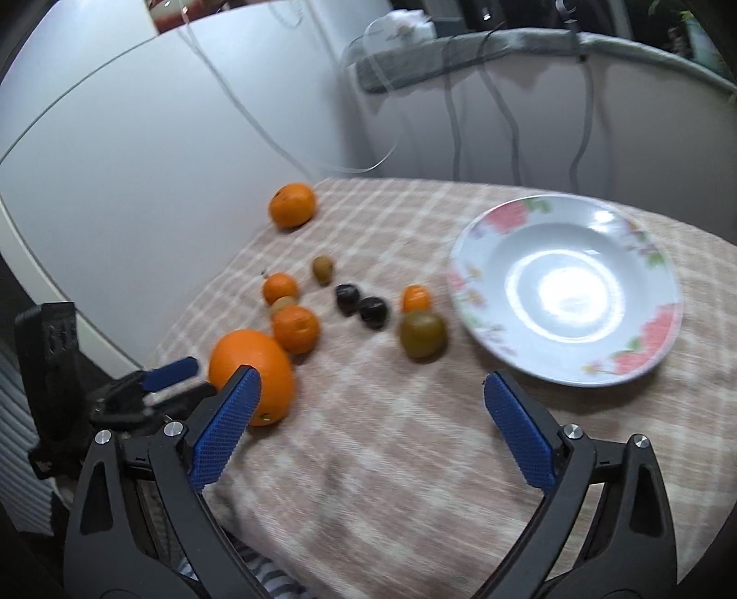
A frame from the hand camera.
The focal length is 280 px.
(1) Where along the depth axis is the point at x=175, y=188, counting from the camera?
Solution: Roughly 30.6 cm.
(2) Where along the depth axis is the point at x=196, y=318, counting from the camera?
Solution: Roughly 31.8 cm.
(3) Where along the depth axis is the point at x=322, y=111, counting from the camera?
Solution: Roughly 46.3 cm.
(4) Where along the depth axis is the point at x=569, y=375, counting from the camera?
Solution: Roughly 11.5 cm.
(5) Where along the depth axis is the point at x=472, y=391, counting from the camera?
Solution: Roughly 15.7 cm.
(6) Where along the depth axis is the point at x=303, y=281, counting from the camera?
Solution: Roughly 29.4 cm.
